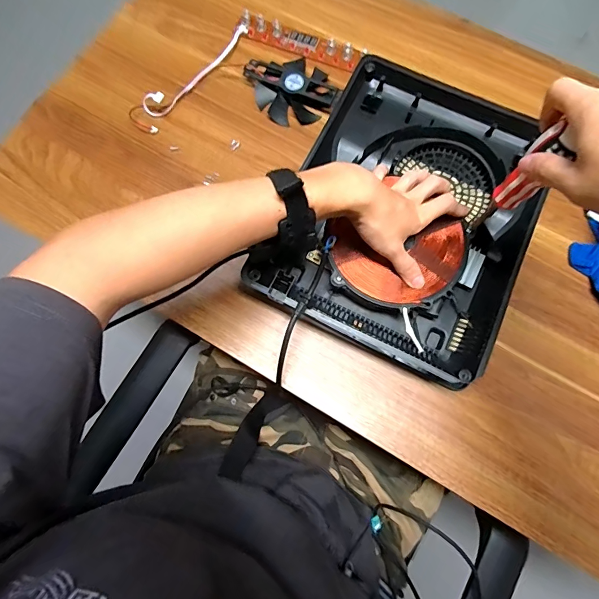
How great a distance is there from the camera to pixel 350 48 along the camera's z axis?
0.56m

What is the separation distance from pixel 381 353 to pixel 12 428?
0.35 metres

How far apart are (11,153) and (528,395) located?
0.74m

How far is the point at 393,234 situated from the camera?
1.282 feet

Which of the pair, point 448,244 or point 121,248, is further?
point 448,244

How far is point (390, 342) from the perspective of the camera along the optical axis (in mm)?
464

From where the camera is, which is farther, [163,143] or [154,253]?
[163,143]

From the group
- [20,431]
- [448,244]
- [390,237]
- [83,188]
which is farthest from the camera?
[83,188]

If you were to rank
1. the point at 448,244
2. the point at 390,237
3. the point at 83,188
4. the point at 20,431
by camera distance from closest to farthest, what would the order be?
the point at 20,431, the point at 390,237, the point at 448,244, the point at 83,188

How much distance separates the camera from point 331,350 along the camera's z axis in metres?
0.47

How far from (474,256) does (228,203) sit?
30.4 cm

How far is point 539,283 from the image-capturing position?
1.592ft

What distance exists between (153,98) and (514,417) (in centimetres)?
59.7

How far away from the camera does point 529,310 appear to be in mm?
476

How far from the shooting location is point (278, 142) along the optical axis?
545 mm

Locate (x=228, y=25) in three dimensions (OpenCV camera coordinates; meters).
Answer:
(-0.113, -0.433, 0.625)

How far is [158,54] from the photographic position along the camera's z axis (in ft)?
1.97

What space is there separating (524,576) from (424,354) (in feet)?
1.02

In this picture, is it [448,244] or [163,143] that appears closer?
[448,244]

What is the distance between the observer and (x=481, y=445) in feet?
1.46

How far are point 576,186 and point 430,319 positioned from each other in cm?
23.2

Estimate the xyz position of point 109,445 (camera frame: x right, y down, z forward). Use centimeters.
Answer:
(-24.8, 19.1, 51.8)

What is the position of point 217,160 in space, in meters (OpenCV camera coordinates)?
(-0.112, -0.190, 0.541)
